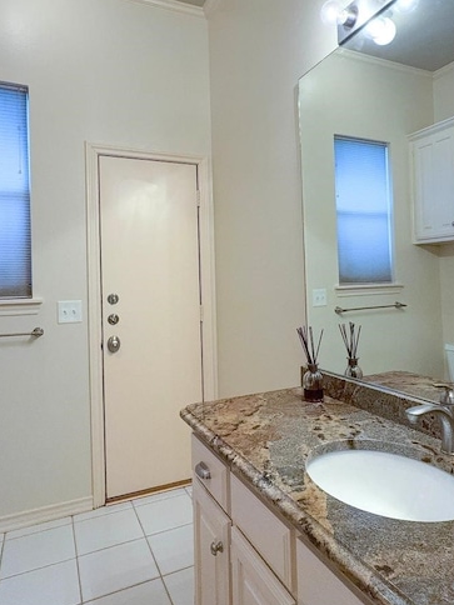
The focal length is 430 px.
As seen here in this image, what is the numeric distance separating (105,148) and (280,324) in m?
1.47

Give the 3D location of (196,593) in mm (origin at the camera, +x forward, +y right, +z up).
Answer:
(1486, -91, -932)

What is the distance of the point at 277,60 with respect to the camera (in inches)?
77.5

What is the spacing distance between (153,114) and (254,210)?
0.97m

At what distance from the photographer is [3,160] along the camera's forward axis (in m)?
2.38

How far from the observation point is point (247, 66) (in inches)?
88.5

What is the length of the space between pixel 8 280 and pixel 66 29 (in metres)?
1.46

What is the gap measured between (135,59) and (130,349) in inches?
69.3

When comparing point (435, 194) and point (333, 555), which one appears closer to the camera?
point (333, 555)

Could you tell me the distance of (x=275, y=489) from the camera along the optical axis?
0.92 meters

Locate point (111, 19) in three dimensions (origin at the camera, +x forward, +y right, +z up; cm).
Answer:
(252, -68, 170)

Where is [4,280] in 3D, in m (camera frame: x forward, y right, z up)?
(2.41, -1.19, 0.13)

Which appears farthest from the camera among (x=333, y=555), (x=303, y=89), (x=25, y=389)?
(x=25, y=389)

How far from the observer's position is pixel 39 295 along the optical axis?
8.04 ft

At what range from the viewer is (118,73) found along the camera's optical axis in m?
2.55

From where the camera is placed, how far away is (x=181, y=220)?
109 inches

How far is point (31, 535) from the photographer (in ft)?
7.83

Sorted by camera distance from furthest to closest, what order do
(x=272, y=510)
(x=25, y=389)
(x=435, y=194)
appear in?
(x=25, y=389)
(x=435, y=194)
(x=272, y=510)

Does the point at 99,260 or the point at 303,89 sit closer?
the point at 303,89

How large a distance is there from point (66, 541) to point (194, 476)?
1226 millimetres

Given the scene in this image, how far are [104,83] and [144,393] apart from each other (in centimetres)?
186

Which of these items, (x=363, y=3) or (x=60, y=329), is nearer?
(x=363, y=3)

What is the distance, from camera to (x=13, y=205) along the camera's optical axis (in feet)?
7.89
